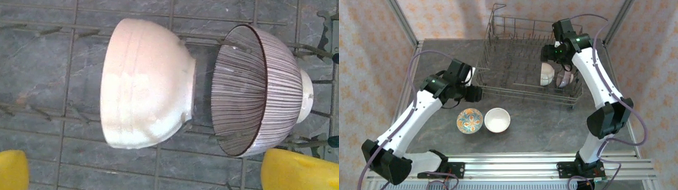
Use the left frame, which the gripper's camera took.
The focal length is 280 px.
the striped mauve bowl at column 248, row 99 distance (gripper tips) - 211mm
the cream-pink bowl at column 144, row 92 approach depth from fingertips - 100mm
